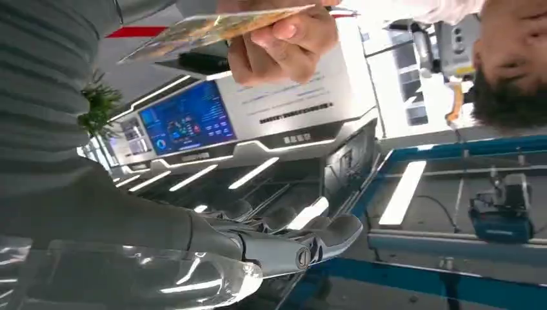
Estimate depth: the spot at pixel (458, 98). 1.60 m
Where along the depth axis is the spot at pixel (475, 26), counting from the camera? 1.42 m
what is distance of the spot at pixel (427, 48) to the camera 1.75 m
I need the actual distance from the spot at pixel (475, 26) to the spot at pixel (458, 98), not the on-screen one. 0.38 m
